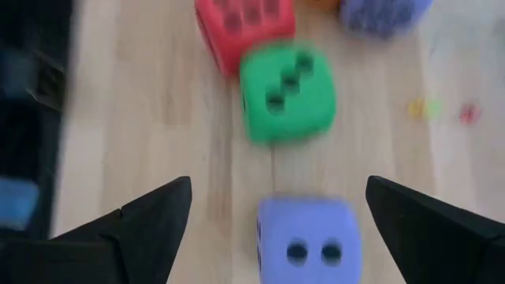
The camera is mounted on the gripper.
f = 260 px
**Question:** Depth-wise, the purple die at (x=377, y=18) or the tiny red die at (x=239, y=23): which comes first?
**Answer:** tiny red die

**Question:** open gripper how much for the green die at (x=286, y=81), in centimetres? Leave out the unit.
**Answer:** 7.9

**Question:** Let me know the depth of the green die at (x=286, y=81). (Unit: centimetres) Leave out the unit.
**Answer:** 21.6

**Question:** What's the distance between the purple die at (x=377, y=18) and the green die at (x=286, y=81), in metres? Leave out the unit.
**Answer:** 0.156

